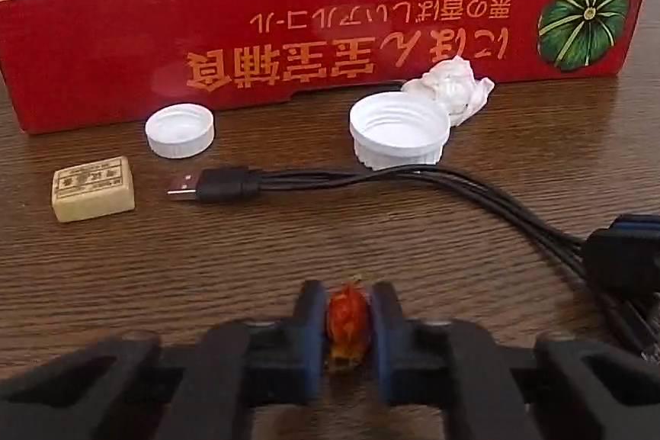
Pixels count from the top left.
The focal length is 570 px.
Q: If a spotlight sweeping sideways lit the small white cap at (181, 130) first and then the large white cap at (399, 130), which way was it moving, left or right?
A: Right.
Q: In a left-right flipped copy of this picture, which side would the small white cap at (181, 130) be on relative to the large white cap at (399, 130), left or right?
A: Right.
